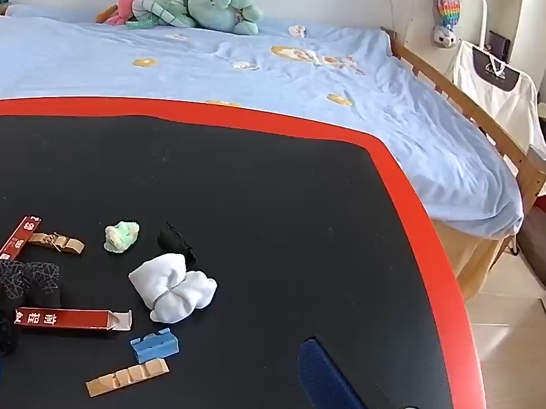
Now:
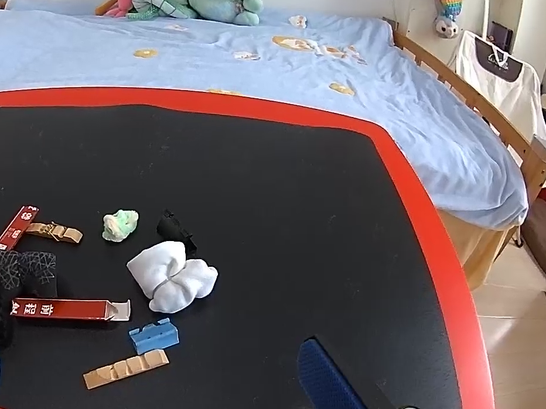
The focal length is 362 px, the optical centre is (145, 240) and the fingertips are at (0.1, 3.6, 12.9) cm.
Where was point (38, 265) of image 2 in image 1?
[42, 275]
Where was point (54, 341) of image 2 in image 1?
[56, 350]
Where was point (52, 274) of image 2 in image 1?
[55, 284]
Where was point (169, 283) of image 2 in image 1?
[169, 294]
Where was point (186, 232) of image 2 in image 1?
[186, 244]
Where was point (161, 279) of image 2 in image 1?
[162, 290]
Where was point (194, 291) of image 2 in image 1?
[194, 302]
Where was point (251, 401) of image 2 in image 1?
out of view
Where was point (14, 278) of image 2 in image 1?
[19, 288]
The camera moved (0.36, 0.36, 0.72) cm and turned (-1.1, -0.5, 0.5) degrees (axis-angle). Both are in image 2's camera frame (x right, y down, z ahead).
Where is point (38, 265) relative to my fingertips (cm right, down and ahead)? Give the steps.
Same point in image 1: (42, 275)
Lens distortion: small
Without the rotation = (42, 275) rotated by (1.1, 0.5, -0.5) degrees = (46, 269)
Disparity in x = 46 - 38 = 8 px, too small to triangulate
Depth ≈ 26.6 cm
Right of the camera ≈ -8.1 cm
Down from the camera ≈ 1.9 cm
Offset = (right, down, depth) - fingertips = (-8.1, 1.9, 26.6) - (0.1, 3.6, 12.9) = (-8.2, -1.7, 13.7) cm
Is that point where the fingertips would close? no
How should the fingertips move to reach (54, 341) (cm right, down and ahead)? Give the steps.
Same point in image 1: (56, 350)
Lens distortion: small
Without the rotation = (56, 350) rotated by (1.1, 0.5, -0.5) degrees = (61, 343)
Disparity in x = 61 - 54 = 7 px, too small to triangulate
Depth ≈ 26.0 cm
Right of the camera ≈ -6.9 cm
Down from the camera ≈ 7.6 cm
Offset = (right, down, depth) - fingertips = (-6.9, 7.6, 26.0) - (0.1, 3.6, 12.9) = (-7.0, 4.0, 13.1) cm
Is that point where the fingertips would close? no
